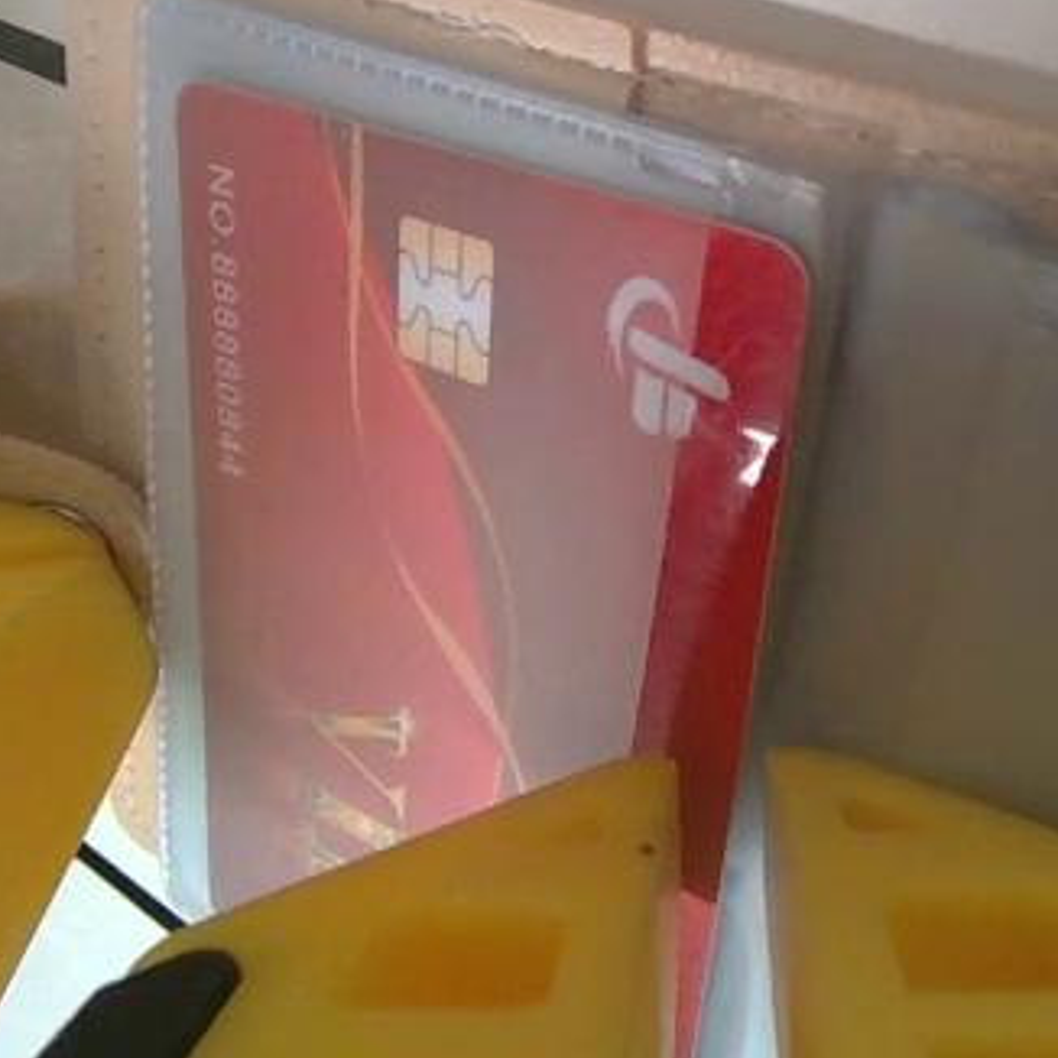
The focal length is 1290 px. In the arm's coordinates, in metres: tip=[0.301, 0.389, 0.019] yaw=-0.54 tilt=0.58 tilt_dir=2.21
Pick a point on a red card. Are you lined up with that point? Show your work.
Red card: pixel (478, 494)
Going straight down, the gripper lands at: (728, 817)
Error right in the picture ≈ -0.020 m
Error up in the picture ≈ 0.022 m
Picture right, in the arm's axes = (cos(yaw), sin(yaw)) = (cos(-0.54), sin(-0.54)) = (0.858, -0.514)
Picture up, in the arm's axes = (-sin(yaw), cos(yaw)) = (0.514, 0.858)
Move = error right × picture right + error up × picture up = -0.020 × (0.858, -0.514) + 0.022 × (0.514, 0.858) = (-0.006, 0.029) m
Target = tip + move = (0.301, 0.389) + (-0.006, 0.029) = (0.295, 0.418) m
Length of the move = √((-0.006)² + 0.029²) = 0.030 m
Lined up (within 0.02 m)? 0.030 ≥ 0.02, so no
